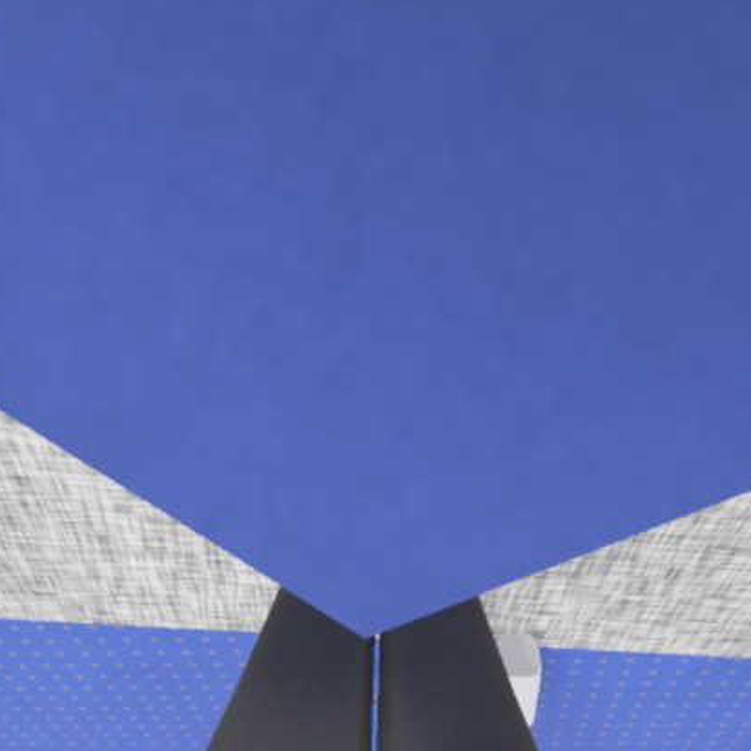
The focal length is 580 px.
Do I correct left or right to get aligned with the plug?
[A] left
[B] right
B
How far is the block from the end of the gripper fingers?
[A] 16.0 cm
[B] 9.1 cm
B
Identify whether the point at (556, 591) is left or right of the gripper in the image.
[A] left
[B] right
B
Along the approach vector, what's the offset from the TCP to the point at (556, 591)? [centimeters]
0.6 cm
